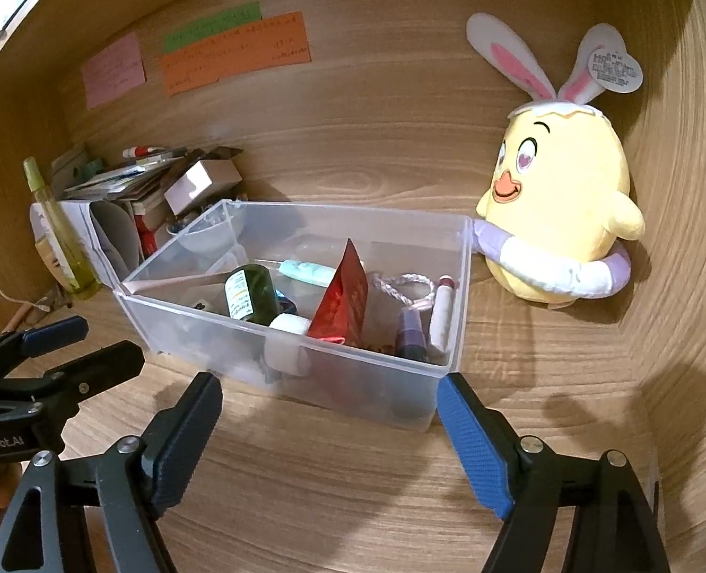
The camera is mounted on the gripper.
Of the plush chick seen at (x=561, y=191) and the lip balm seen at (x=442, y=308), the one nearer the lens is the plush chick.
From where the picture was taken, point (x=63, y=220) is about 297 millimeters away.
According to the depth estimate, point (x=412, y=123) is 322 millimeters from the camera.
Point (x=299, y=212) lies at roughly 307 millimeters from the camera.
